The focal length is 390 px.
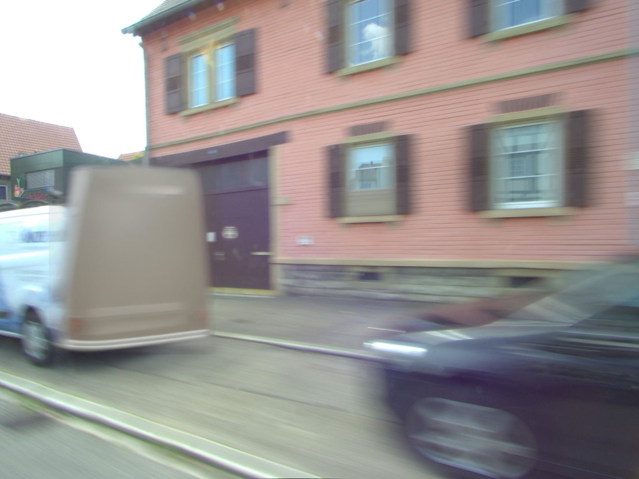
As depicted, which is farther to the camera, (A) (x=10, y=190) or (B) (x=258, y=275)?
(A) (x=10, y=190)

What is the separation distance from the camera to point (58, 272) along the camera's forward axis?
447cm

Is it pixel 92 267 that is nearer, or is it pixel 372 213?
pixel 92 267

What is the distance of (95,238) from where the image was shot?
14.4ft

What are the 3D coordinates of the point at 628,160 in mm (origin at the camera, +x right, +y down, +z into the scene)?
(4901, -1206, 6587)

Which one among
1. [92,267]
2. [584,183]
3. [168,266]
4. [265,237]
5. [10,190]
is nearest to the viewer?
[92,267]

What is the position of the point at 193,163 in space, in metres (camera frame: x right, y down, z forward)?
(-3.55, -2.07, 10.87)

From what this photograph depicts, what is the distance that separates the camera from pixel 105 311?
4.56 metres

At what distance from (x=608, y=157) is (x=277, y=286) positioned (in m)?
6.80

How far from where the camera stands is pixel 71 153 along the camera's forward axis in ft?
84.4

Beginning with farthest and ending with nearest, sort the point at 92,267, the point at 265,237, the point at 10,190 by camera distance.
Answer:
the point at 10,190 → the point at 265,237 → the point at 92,267

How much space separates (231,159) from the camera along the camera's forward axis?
10.4 metres

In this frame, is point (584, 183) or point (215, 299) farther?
point (215, 299)

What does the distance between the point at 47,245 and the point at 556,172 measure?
792cm

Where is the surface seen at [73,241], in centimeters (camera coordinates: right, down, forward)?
(-289, 2, 443)

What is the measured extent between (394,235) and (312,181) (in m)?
2.24

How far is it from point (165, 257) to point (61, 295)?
134cm

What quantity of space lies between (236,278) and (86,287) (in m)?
5.99

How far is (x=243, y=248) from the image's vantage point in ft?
33.5

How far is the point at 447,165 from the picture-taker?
7.77 metres

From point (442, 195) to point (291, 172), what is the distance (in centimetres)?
349

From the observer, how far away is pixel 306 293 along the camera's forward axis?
9.15 meters

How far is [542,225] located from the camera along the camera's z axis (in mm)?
7092
